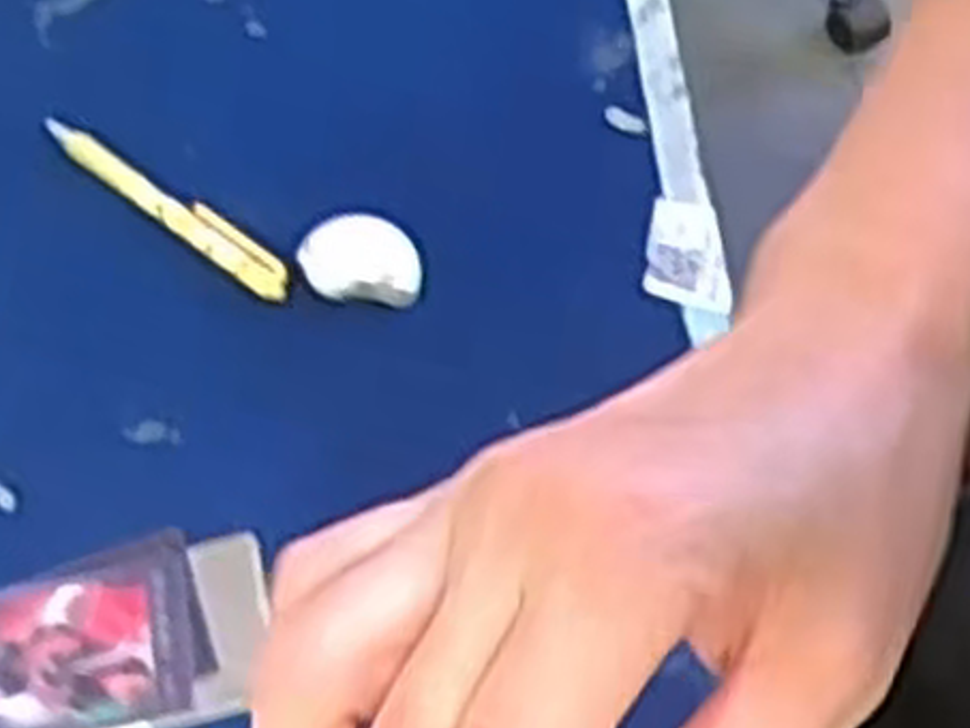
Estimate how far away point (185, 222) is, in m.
0.732
